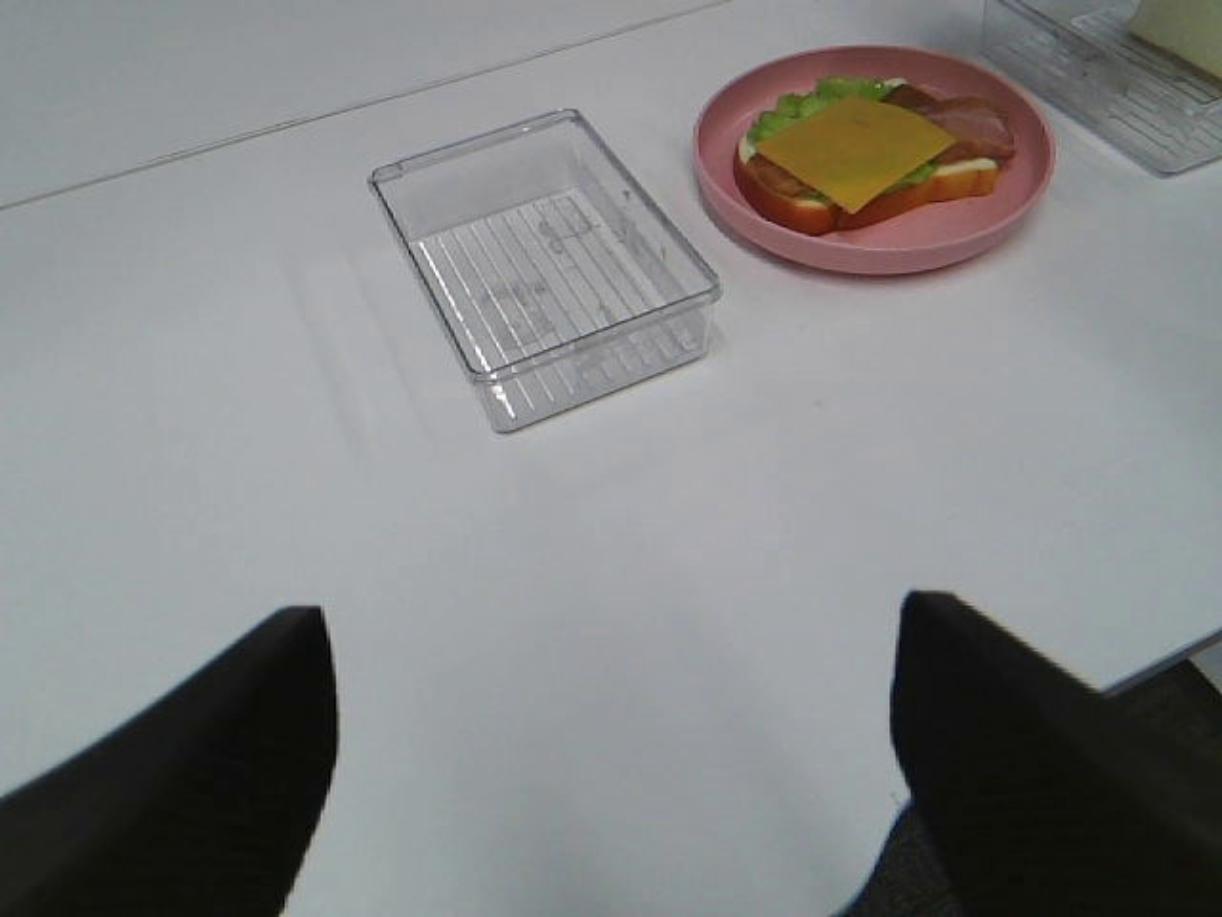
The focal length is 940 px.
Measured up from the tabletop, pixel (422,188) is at 3.1 centimeters.
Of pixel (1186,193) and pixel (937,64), pixel (937,64) is higher.
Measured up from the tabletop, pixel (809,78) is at 1.9 centimeters.
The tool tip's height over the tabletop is 24.7 centimeters.
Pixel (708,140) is 1.8 centimeters above the tabletop.
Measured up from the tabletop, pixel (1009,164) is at 1.5 centimeters.
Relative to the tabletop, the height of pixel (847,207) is 2.4 centimeters.
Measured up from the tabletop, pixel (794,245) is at 1.8 centimeters.
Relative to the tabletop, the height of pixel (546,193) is 0.0 centimeters.
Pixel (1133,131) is 1.5 centimeters above the tabletop.
